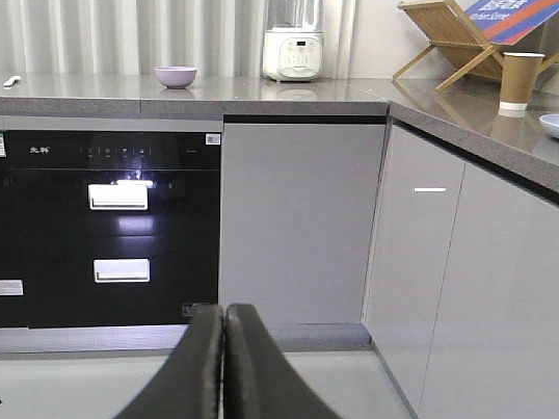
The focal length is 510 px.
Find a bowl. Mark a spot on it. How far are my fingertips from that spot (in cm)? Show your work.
Where the fingertips would meet: at (226, 341), depth ≈ 12.0 cm
Bowl: at (175, 78), depth ≈ 155.5 cm
Forward = object depth − fingertip depth = 155.5 − 12.0 = 143.5 cm
Right of the fingertips ≈ -15.5 cm
Down from the fingertips ≈ -43.7 cm
Straight-line distance = √(forward² + right² + down²) = √(143.5² + (-15.5)² + (-43.7)²) = 150.8 cm
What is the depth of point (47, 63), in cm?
198.3
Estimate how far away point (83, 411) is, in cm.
142.9
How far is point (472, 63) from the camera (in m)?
1.532
